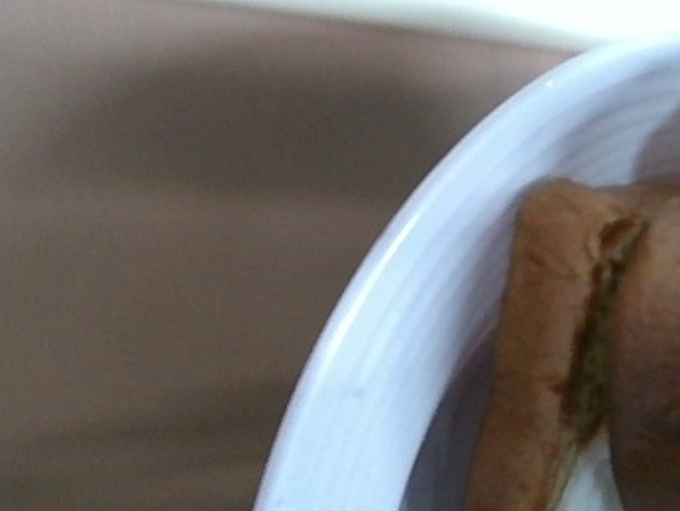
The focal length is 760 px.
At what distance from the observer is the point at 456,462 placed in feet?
0.449

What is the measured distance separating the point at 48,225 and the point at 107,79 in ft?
0.130

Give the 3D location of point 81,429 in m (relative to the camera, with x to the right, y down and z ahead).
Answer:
(-0.074, 0.050, 0.224)

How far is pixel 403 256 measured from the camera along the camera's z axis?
0.374ft

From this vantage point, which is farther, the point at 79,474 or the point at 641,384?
the point at 79,474

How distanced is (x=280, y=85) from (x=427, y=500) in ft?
0.419

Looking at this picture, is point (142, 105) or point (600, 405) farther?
point (142, 105)

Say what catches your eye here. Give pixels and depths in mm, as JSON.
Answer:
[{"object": "toast", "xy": [541, 394], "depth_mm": 126}]

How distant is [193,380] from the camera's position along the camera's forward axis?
0.234 meters

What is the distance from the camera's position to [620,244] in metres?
0.123

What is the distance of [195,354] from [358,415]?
12.7cm

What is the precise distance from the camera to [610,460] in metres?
0.137

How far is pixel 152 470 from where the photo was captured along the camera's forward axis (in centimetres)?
23.7

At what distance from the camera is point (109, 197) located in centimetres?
20.8

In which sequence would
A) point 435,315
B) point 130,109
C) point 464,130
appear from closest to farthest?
1. point 435,315
2. point 130,109
3. point 464,130

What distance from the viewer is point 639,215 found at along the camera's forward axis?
12.8cm

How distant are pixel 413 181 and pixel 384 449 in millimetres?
140

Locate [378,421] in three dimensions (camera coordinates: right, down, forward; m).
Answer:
(0.006, 0.026, 0.116)
